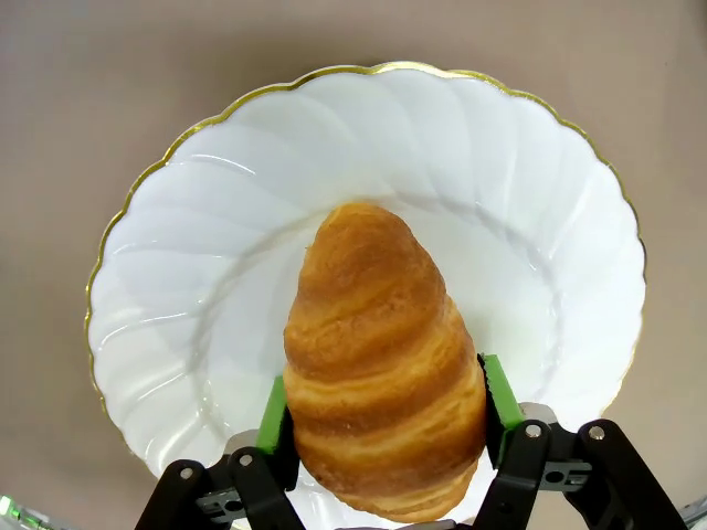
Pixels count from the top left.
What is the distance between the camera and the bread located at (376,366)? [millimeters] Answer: I'd say 102mm.
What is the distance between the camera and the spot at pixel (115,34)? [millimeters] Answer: I'd say 91mm.
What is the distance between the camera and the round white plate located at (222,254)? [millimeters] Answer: I'd say 116mm.
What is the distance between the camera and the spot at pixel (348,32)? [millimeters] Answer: I'd say 101mm.
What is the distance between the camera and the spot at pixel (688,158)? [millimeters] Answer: I'd say 128mm.
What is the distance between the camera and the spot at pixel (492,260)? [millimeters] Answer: I'd say 130mm.
